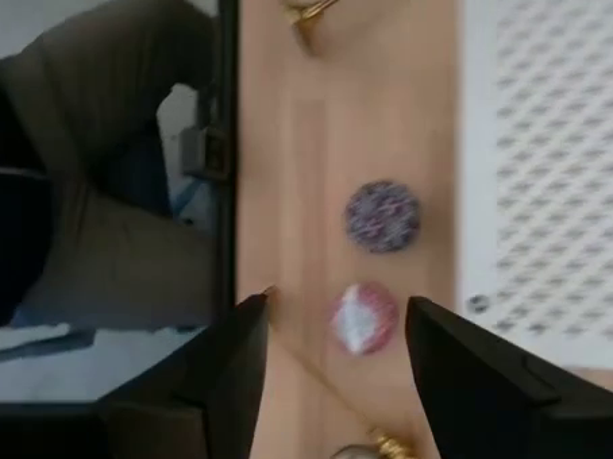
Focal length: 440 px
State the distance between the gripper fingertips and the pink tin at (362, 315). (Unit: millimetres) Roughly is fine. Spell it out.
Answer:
two hundred fifty-eight millimetres
